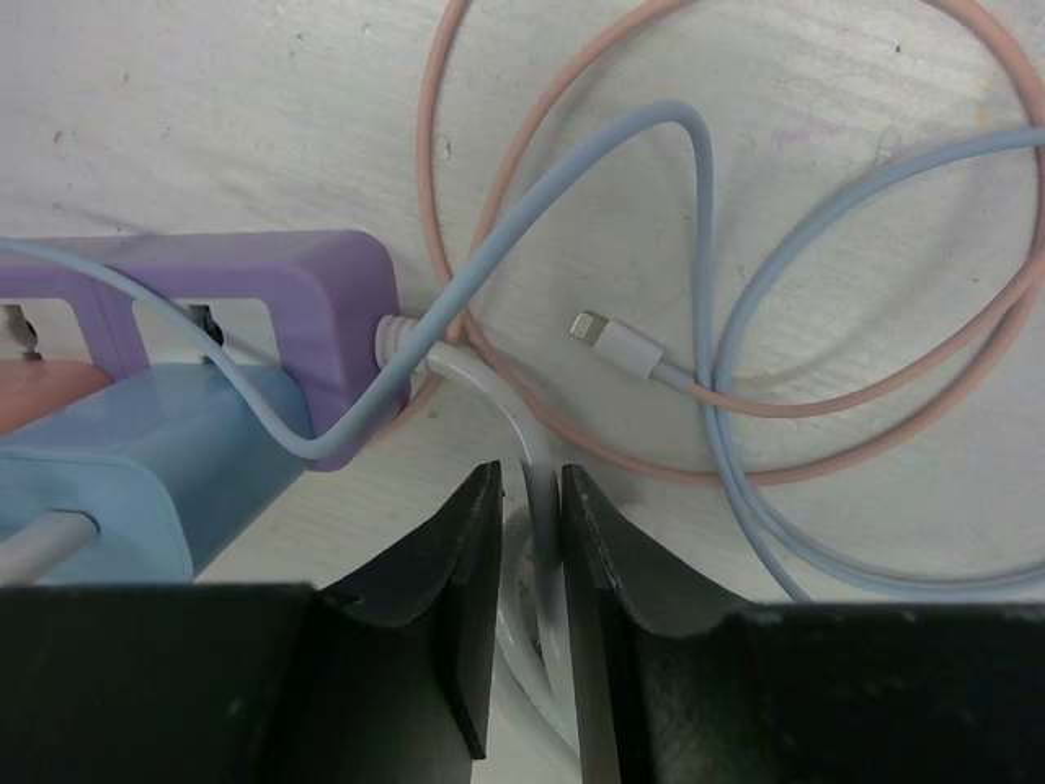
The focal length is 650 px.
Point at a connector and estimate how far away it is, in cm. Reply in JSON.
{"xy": [614, 342], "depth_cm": 14.8}
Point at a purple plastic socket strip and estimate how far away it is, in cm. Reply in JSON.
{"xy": [324, 285], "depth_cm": 12.7}
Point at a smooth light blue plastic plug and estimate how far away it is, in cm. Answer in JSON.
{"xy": [165, 458], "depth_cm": 10.3}
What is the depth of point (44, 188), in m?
0.17
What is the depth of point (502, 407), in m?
0.15
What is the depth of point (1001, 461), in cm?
14.3
